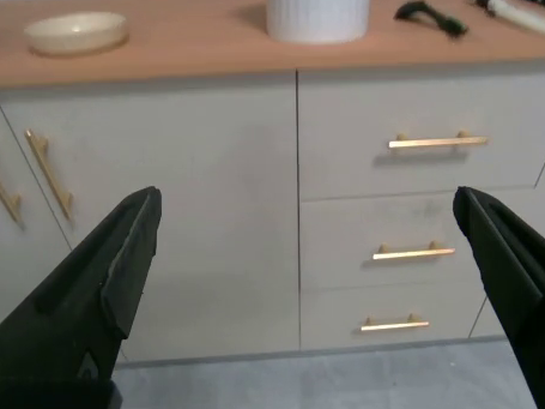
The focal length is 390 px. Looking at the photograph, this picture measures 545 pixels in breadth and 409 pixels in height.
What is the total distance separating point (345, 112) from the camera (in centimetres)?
51.1

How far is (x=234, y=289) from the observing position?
0.710m

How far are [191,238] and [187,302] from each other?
165 mm

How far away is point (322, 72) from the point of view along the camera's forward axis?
1.572 ft

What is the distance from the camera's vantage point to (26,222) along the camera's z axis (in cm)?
61.4

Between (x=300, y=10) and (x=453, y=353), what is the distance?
0.804m

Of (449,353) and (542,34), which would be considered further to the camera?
(449,353)

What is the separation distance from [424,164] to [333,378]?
1.770 ft

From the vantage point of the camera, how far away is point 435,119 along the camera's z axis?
0.524m

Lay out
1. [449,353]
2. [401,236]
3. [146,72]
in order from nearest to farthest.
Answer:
[146,72] → [401,236] → [449,353]

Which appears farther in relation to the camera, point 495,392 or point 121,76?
point 495,392

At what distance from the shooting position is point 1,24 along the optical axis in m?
0.678

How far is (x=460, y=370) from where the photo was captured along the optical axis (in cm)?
86.0

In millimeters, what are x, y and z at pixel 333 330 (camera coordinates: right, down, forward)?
(125, 253, 791)

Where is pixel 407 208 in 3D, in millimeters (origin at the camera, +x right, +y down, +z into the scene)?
(213, 5, 612)

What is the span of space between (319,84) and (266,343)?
54.9 cm

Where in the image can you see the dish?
(77, 32)

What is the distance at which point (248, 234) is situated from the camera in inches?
24.89
